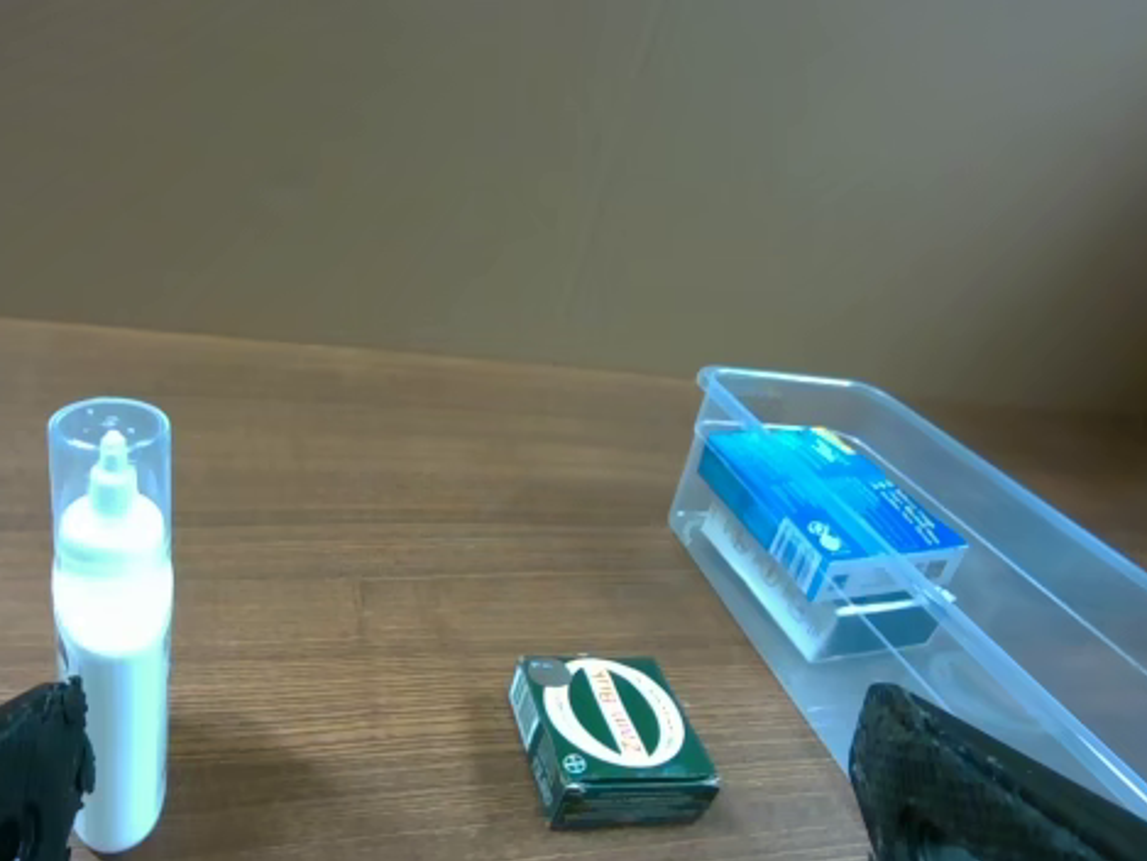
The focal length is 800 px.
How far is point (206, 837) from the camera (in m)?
0.258
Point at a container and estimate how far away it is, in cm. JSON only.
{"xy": [1069, 656], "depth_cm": 36.7}
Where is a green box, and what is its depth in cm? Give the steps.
Position in the image: (617, 757)
Opposite edges: (524, 744), (695, 734)
Size in the image = sqrt((695 - 524)^2 + (744 - 734)^2) = 171 px
Actual size: about 6.6 cm
Depth = focal length * actual size / size in the image = 800 * 6.6 / 171 = 30.9 cm
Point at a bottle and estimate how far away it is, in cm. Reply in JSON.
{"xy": [113, 578], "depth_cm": 19.9}
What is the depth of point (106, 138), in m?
0.508
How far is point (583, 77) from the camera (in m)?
0.550
